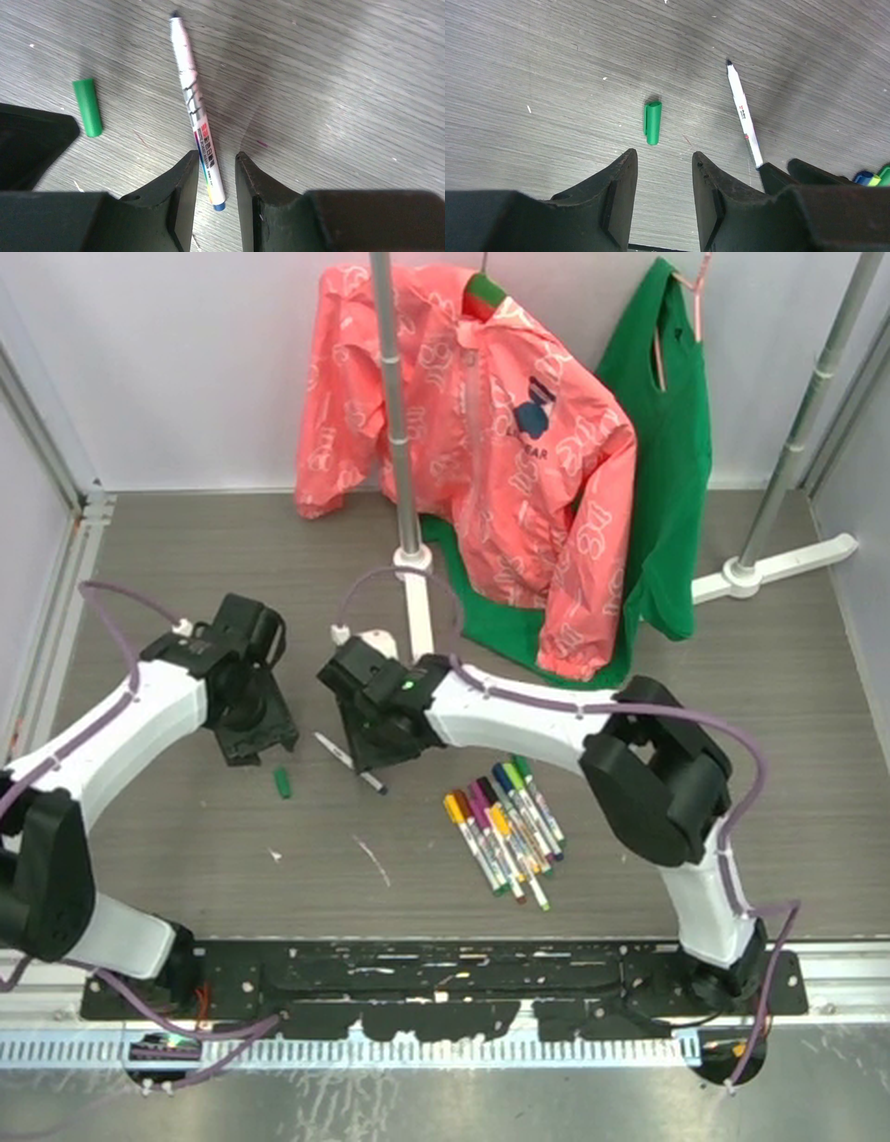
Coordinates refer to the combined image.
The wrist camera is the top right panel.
The lateral move that lines the hand up with the green cap at [653, 124] is 0.9 cm left.
The along-axis distance from the fingertips to the green cap at [653, 124] works out to 4.5 cm.
